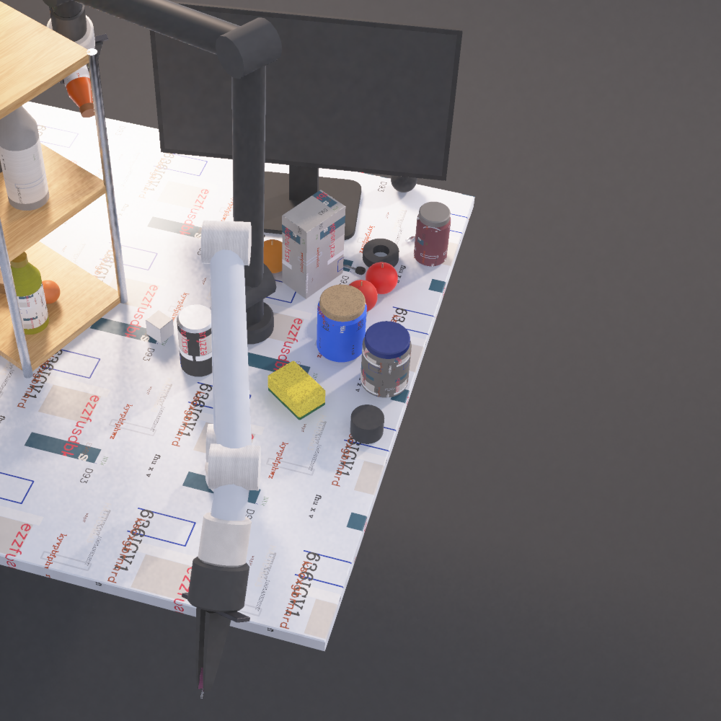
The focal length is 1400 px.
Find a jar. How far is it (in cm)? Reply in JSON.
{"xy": [341, 323], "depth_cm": 239.0}
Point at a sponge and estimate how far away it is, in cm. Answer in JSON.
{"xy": [296, 390], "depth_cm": 237.1}
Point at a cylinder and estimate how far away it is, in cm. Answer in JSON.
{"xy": [367, 424], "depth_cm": 232.9}
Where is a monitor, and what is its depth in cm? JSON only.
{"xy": [319, 103], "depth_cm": 253.4}
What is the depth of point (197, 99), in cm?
255.7
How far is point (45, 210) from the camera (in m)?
2.287
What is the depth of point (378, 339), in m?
2.352
